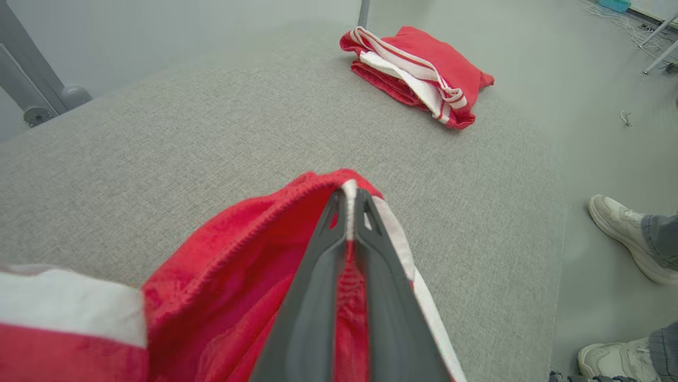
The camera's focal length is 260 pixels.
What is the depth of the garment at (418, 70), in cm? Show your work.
True size: about 18.1 cm
Edges: (347, 32), (475, 100)
Size in the image = sqrt((475 - 347)^2 + (100 - 32)^2) = 145 px
Distance from the camera = focal length * true size / size in the image = 260 * 18.1 / 145 = 32.5 cm
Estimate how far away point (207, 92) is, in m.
0.273
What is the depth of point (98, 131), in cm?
22.2
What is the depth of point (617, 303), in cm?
55.1
